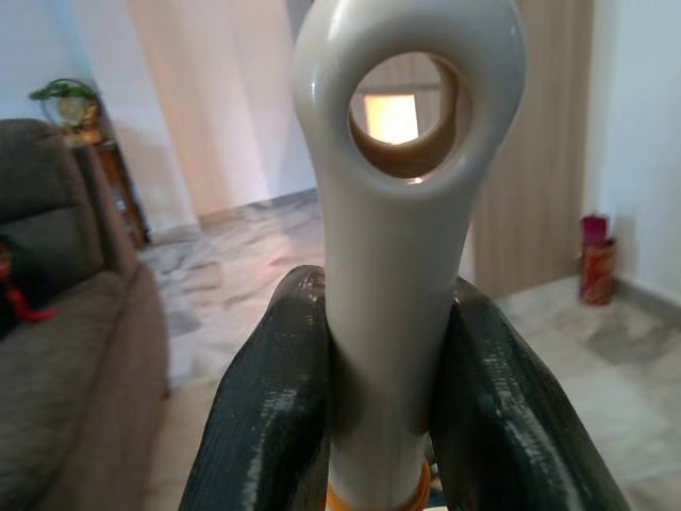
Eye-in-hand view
- Please tell me whether the broom at (393, 267) or the spot at (418, 428) is farther from the camera.
- the spot at (418, 428)
- The spot at (108, 441) closer than 30 cm to the lens? Answer yes or no.
- no
- For the log: distance between the broom at (393, 267) and the spot at (105, 462)?
- 93.8 cm
- How far is the spot at (54, 375) from me, looking through this camera?
- 77.6 cm
